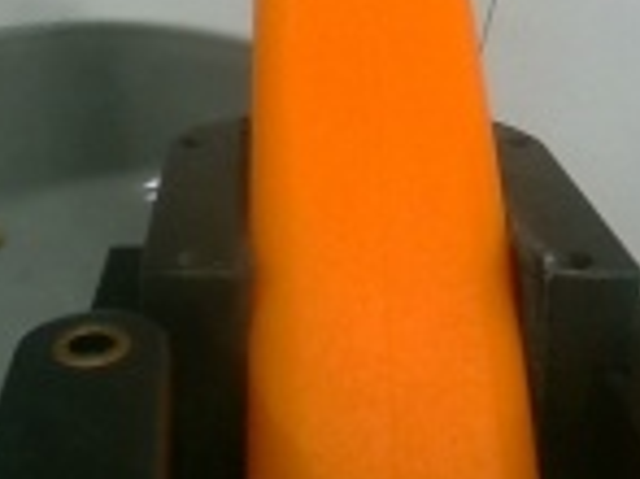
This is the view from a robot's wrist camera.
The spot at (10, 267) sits 19.7 cm from the camera.
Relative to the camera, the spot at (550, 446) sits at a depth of 8.3 cm.
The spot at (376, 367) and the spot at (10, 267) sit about 13.8 cm from each other.
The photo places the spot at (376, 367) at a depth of 7.8 cm.
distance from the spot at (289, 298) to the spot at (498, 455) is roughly 2.1 cm
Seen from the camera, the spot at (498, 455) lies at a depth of 7.6 cm.
